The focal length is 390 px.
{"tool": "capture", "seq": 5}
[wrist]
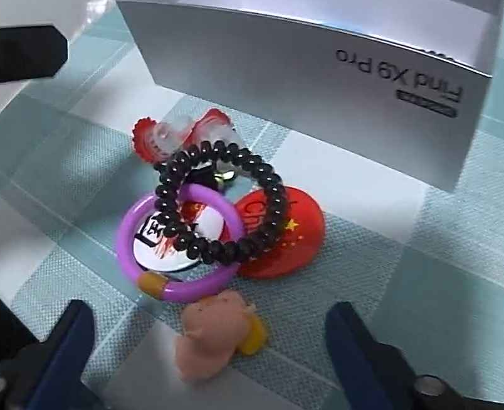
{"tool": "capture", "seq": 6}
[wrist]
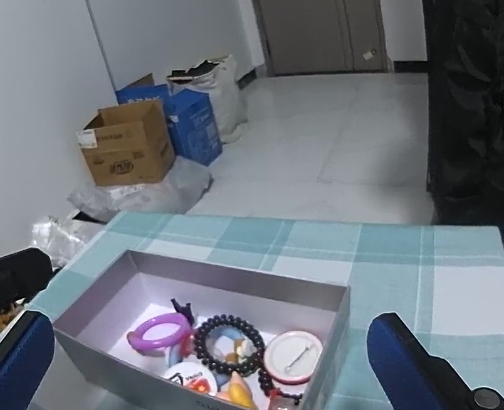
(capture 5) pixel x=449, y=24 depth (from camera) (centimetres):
17.5
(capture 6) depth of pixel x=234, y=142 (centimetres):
171.3
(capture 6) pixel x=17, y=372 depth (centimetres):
7.1
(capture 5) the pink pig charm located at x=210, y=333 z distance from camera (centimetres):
11.8
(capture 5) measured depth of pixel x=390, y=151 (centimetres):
15.4
